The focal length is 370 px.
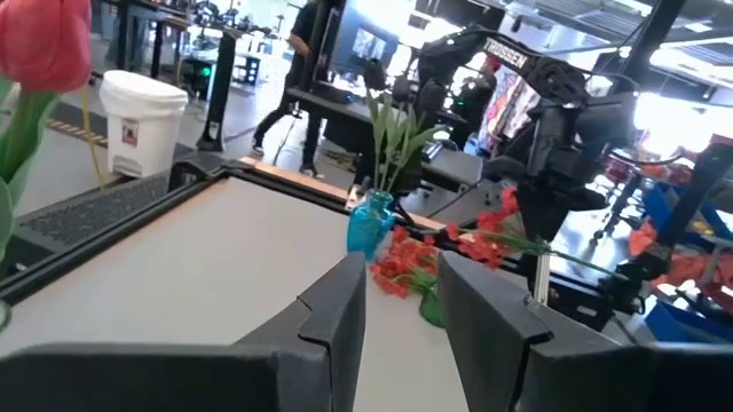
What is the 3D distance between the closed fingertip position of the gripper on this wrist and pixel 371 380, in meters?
0.386

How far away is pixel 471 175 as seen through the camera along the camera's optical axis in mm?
1374

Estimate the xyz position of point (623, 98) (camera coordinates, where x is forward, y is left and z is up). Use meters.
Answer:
(0.514, -0.356, 0.155)

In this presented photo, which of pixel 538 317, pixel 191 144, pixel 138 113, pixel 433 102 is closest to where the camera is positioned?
pixel 538 317

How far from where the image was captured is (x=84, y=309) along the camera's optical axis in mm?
402

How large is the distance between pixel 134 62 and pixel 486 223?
4.806m

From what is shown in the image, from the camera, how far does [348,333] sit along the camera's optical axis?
75 mm

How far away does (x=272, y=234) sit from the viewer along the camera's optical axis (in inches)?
26.65

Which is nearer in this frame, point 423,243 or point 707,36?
point 423,243

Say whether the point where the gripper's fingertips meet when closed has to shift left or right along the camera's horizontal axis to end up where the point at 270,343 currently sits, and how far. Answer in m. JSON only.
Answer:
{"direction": "left", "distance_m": 0.026}

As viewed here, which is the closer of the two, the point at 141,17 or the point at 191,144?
the point at 191,144

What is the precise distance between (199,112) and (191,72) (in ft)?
2.197

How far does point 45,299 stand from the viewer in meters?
0.398

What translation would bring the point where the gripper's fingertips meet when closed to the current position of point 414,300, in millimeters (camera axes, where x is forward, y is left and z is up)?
(522, -66, -136)

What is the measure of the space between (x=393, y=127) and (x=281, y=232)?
0.282m

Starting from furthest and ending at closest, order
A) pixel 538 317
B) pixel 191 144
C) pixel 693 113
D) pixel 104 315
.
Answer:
pixel 693 113, pixel 191 144, pixel 104 315, pixel 538 317

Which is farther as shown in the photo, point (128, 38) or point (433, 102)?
point (128, 38)

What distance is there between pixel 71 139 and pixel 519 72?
3.244 meters

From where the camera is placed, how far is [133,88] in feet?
7.061

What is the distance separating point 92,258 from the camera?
0.477 m

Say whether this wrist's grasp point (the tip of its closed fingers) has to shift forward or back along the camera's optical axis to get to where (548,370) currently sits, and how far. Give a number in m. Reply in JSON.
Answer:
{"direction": "back", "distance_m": 0.056}

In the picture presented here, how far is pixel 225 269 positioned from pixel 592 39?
501.4cm

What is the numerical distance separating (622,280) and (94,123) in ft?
12.010

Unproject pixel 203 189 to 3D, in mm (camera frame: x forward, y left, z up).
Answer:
(743, 334, 41)

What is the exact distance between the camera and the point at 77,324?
383 millimetres

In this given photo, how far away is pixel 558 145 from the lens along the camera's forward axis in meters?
0.544

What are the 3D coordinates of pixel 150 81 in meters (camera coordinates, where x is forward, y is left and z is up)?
(2.369, 1.410, 0.824)
